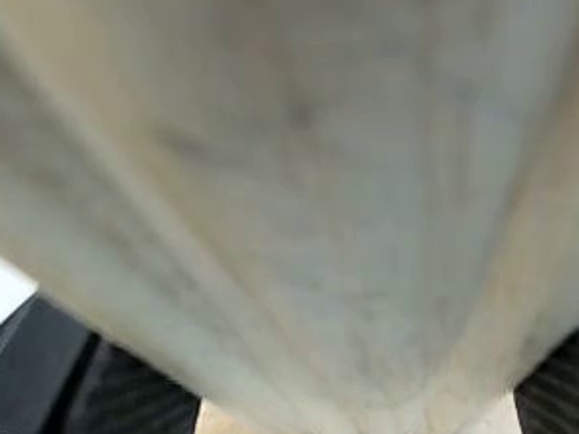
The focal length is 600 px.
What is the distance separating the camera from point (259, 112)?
43 millimetres

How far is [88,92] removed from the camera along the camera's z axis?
4.4cm

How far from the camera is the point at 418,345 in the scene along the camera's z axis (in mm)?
64

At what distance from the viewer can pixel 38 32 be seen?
4.1 cm

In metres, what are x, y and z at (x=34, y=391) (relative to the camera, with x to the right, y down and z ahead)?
(-0.024, 0.017, 0.065)

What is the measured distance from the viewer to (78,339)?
6.8 centimetres

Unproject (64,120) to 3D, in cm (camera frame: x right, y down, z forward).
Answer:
(-1.6, -0.7, 4.6)

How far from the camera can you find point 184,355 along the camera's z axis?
7.1 centimetres

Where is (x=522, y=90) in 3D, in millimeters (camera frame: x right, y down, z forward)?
(17, -9, 40)

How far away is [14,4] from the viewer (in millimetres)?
39

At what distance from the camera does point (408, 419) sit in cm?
8.0

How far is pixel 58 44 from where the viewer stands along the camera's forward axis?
0.041m
